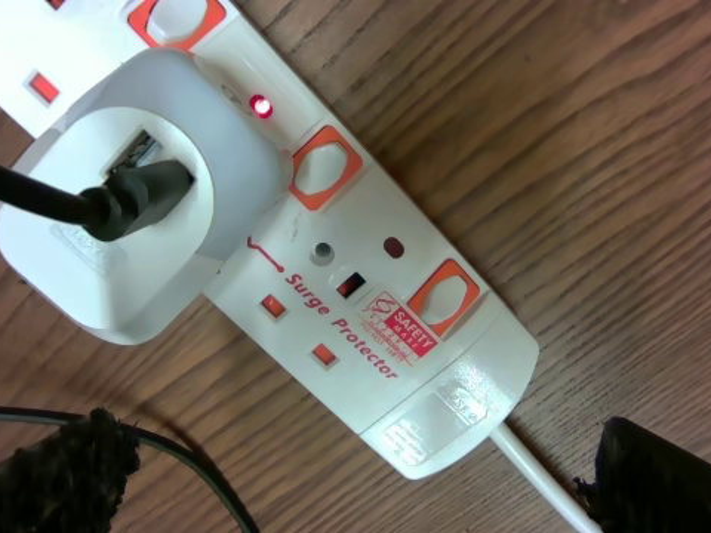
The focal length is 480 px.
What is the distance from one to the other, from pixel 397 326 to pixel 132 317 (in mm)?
74

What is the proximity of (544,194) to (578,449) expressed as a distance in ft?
0.347

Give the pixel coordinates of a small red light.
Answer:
(262, 107)

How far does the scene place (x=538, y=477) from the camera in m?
0.177

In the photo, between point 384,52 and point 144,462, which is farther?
point 144,462

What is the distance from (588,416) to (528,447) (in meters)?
0.027

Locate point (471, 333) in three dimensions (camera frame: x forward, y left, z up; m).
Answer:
(0.149, -0.037, -0.021)

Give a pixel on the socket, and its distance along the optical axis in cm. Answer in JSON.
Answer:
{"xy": [357, 298], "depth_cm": 14.5}

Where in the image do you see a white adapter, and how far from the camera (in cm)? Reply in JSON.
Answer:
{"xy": [71, 274], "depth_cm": 11.3}

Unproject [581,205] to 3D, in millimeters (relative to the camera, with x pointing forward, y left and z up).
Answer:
(162, -77, 21)

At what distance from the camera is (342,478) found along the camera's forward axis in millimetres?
197

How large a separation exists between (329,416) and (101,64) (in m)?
0.140

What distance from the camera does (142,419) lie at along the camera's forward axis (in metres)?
0.190

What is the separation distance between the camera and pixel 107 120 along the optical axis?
9.9cm

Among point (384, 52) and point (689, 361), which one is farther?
point (689, 361)

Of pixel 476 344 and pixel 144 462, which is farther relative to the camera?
pixel 144 462

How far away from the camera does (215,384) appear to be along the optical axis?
185 millimetres

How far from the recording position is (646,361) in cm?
17.9

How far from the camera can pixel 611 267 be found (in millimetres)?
168

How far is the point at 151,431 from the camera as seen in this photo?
18.8 centimetres
